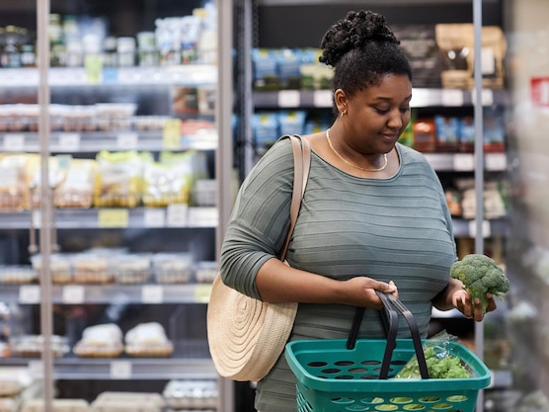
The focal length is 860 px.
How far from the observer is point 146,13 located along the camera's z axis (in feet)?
13.4

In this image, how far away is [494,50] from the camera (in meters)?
3.92

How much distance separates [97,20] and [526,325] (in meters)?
2.54

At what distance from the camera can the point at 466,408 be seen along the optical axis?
1455 mm

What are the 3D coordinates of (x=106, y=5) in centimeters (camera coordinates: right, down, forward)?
(-80, -95, 408)

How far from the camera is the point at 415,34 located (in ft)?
13.0

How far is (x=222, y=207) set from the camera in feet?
11.9

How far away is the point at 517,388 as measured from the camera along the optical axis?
4.12 m

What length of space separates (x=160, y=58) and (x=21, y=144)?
73 centimetres

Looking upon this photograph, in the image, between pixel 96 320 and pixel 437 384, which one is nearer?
pixel 437 384

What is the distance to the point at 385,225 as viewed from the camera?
6.05 feet

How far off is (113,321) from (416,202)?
2516mm

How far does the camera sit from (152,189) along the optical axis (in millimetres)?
3907

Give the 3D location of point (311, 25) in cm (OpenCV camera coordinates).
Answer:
(18, -90, 427)

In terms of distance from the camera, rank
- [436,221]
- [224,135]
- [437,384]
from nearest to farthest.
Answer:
[437,384] → [436,221] → [224,135]

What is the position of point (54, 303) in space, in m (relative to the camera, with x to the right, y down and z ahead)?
(-1.05, 0.47, 4.09)

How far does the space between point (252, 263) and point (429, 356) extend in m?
0.41

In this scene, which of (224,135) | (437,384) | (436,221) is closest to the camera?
(437,384)

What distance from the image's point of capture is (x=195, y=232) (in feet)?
13.5

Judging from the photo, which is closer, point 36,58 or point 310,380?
point 310,380

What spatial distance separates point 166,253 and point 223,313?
6.72ft

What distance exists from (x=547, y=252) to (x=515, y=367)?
60 centimetres

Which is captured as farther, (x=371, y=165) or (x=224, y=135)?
(x=224, y=135)
